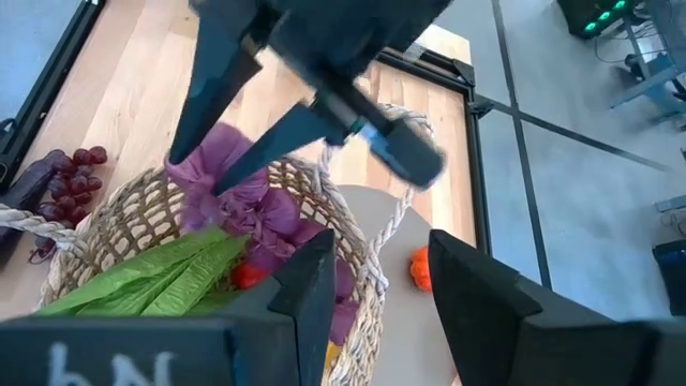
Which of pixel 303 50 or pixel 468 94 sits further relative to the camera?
pixel 468 94

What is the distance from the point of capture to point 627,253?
2.146 metres

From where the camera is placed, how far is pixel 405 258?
59.4 cm

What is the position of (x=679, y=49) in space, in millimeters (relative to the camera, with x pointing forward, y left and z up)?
(2352, -2330, 968)

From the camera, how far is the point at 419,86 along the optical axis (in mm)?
767

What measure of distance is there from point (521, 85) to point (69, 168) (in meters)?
2.634

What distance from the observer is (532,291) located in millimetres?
67

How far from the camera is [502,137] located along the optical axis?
2.088 m

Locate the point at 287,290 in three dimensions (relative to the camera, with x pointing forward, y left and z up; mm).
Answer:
(69, 10, -20)

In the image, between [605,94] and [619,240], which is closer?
[619,240]

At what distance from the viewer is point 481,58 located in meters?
2.321

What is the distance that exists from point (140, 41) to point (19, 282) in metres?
0.383

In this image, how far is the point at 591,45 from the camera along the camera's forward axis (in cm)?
306.1

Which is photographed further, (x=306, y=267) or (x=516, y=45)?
(x=516, y=45)

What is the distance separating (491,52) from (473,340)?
273.2 cm

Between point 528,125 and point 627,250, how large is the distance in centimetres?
99.5

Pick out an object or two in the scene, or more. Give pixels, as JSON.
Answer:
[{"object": "purple leafy vegetable", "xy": [250, 189]}]

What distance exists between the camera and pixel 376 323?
327mm
